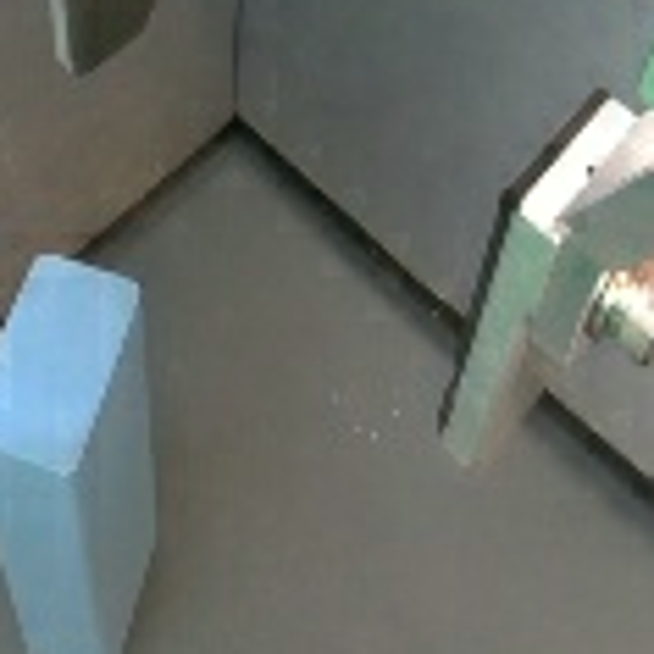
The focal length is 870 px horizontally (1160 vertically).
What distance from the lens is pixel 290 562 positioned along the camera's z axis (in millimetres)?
312

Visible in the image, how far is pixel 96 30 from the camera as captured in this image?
0.135m

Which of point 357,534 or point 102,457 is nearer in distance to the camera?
point 102,457

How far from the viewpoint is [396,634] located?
303 mm

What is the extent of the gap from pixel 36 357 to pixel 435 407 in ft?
0.584

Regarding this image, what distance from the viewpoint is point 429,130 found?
1.227ft

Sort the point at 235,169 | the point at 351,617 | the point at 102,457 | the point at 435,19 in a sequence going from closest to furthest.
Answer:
1. the point at 102,457
2. the point at 351,617
3. the point at 435,19
4. the point at 235,169

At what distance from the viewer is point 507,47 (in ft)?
1.189

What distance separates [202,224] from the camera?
388 mm

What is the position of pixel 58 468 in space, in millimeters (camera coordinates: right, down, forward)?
(-65, 26, 205)

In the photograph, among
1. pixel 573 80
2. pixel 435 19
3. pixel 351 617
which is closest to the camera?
pixel 351 617

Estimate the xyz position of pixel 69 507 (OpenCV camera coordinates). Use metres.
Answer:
(-0.065, 0.034, 0.213)

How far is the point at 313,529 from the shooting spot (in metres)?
0.319

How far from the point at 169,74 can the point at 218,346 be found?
0.330 feet

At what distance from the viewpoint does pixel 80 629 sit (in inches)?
10.06

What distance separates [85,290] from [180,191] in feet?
0.549

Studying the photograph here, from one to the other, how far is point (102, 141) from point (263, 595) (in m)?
0.165

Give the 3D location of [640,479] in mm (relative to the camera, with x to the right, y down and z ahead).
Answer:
(118, 44, 345)

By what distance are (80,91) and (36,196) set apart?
4.0 centimetres

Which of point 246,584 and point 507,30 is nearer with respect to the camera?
point 246,584

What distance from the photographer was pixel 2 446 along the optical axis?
8.10 inches

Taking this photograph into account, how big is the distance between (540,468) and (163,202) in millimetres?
183

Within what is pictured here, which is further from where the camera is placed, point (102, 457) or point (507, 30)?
point (507, 30)
